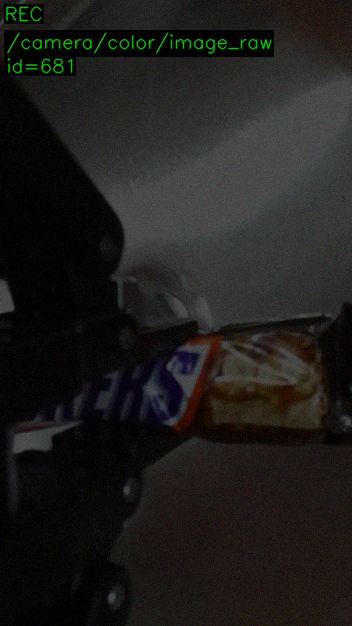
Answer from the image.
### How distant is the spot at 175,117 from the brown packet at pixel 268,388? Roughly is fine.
approximately 202 millimeters

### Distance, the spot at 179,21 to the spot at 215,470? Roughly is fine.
approximately 220 millimeters

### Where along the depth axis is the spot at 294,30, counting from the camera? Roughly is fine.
approximately 286 millimeters

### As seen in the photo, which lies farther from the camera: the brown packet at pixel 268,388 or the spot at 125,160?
the spot at 125,160

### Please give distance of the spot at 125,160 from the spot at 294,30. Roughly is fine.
approximately 105 millimeters

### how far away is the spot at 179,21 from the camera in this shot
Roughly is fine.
approximately 312 millimeters

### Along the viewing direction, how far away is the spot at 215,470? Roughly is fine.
approximately 297 millimeters

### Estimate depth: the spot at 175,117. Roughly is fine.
approximately 313 millimeters

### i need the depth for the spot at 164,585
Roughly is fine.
approximately 305 millimeters

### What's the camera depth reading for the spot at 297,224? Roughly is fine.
approximately 284 millimeters

